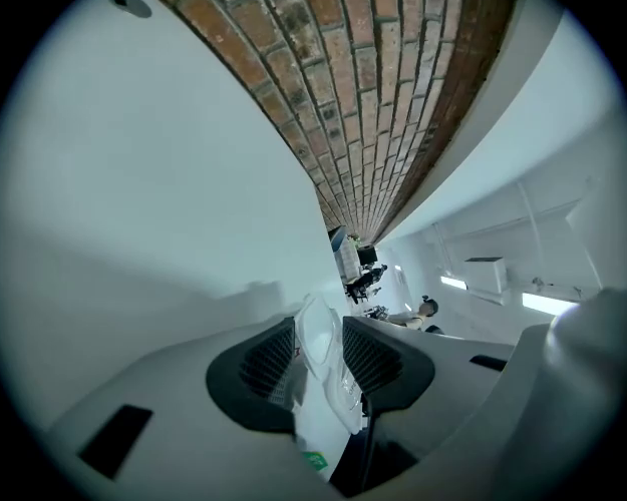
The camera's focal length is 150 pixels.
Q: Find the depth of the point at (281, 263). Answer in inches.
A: around 8.4 inches
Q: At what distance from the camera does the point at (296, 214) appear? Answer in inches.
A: around 13.1 inches
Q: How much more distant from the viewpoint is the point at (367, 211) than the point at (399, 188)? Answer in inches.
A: around 15.1 inches
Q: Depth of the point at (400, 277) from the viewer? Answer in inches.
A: around 173.5 inches
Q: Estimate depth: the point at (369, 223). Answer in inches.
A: around 77.2 inches
